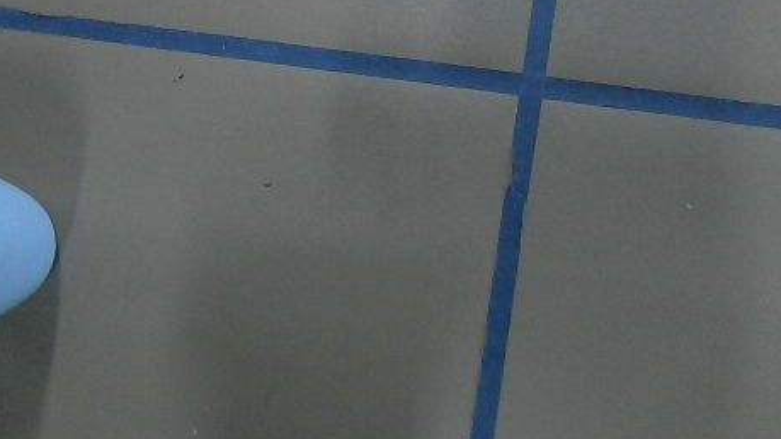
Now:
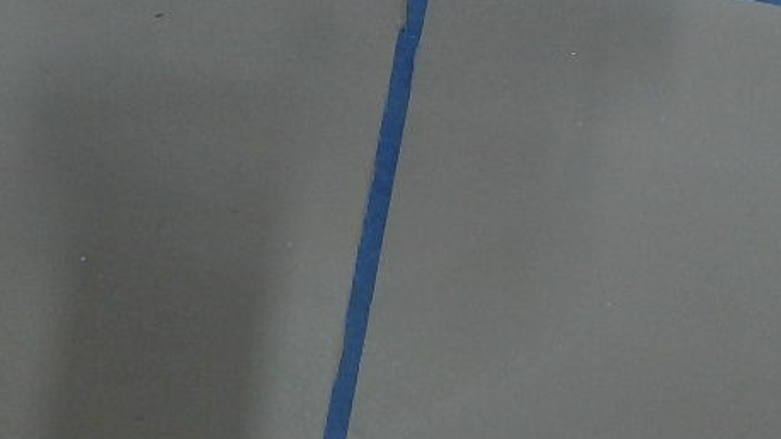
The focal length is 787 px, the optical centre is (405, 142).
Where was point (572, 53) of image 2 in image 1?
[688, 206]
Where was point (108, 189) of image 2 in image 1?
[220, 361]
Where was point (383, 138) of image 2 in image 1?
[495, 301]
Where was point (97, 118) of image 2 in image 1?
[210, 289]
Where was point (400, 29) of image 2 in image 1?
[507, 189]
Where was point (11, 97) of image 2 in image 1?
[127, 271]
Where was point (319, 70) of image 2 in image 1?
[426, 233]
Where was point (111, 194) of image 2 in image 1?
[223, 366]
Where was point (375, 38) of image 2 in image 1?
[481, 199]
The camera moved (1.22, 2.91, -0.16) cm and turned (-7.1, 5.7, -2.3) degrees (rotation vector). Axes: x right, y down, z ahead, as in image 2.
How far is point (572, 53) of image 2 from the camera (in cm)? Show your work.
Same point in image 1: (688, 206)
Lens distortion: small
Corrected for the turn = (688, 206) rotated by (7.1, -5.7, 2.3) degrees = (601, 117)
Parallax in y = 117 - 53 = 64 px
Pixels from centre = 117 - 142 = -25 px
Depth = (focal length * move down - pixels from centre * move ahead) / parallax = (787 * 2.91 - (-25) * (-0.16)) / 64 = (2290.17 - 4) / 64 = 2286.17 / 64 = 35.7 cm
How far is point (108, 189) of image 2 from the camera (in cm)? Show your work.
Same point in image 1: (220, 361)
Lens distortion: small
Corrected for the turn = (220, 361) rotated by (7.1, -5.7, 2.3) degrees = (134, 255)
Parallax in y = 255 - 189 = 66 px
Pixels from centre = 255 - 142 = 113 px
Depth = (focal length * move down - pixels from centre * move ahead) / parallax = (787 * 2.91 - 113 * (-0.16)) / 66 = (2290.17 - (-18.08)) / 66 = 2308.25 / 66 = 35.0 cm
